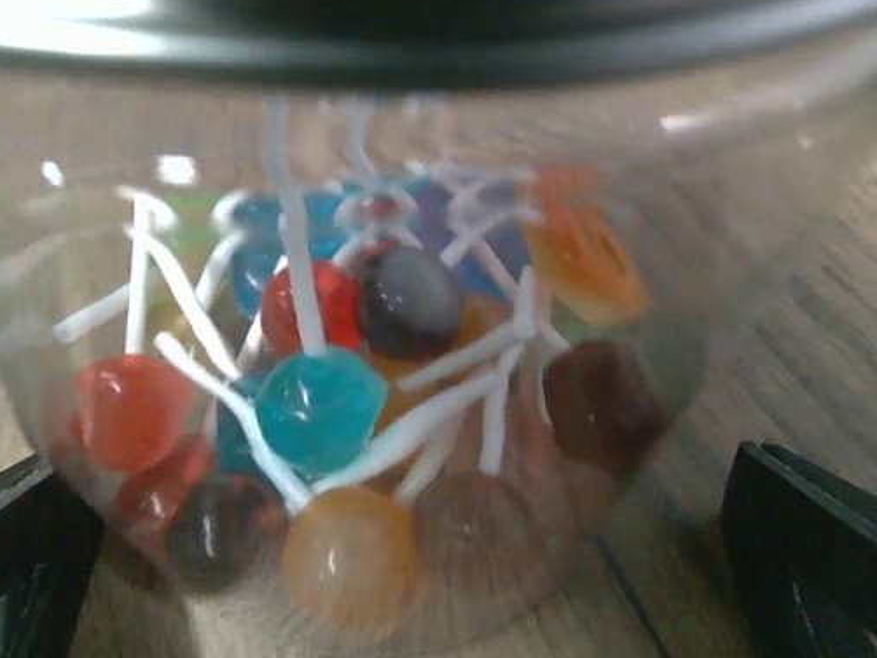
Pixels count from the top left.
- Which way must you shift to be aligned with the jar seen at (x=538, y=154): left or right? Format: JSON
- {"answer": "right"}
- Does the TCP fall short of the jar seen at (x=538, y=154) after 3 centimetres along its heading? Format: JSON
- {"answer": true}
